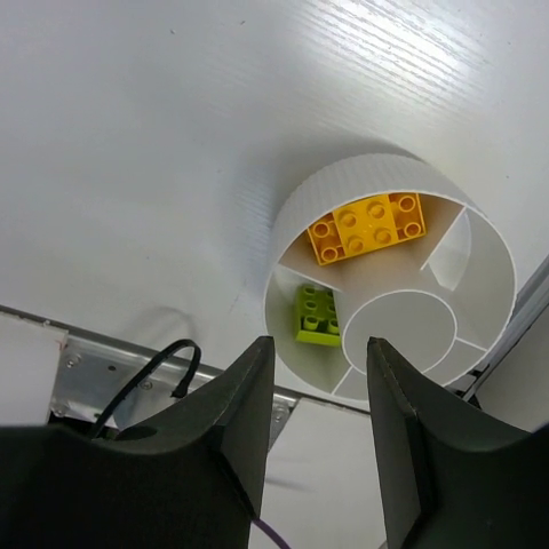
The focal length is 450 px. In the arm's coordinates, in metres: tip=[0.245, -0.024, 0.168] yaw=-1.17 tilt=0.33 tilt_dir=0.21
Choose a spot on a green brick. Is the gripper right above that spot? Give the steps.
Green brick: at (316, 320)
Going straight down, the gripper lands at: (308, 218)
Error right in the picture ~ 0.004 m
Error up in the picture ~ -0.080 m
Picture right, in the arm's axes = (cos(yaw), sin(yaw)) = (cos(-1.17), sin(-1.17)) = (0.390, -0.921)
Picture up, in the arm's axes = (-sin(yaw), cos(yaw)) = (0.921, 0.390)
Move = error right * picture right + error up * picture up = 0.004 * (0.390, -0.921) + (-0.080) * (0.921, 0.390) = (-0.072, -0.035) m
New position = tip + move = (0.245, -0.024) + (-0.072, -0.035) = (0.173, -0.059) m
Length of the move = sqrt((-0.072)**2 + (-0.035)**2) = 0.080 m
Lined up (within 0.02 m)? 0.080 >= 0.02, so no
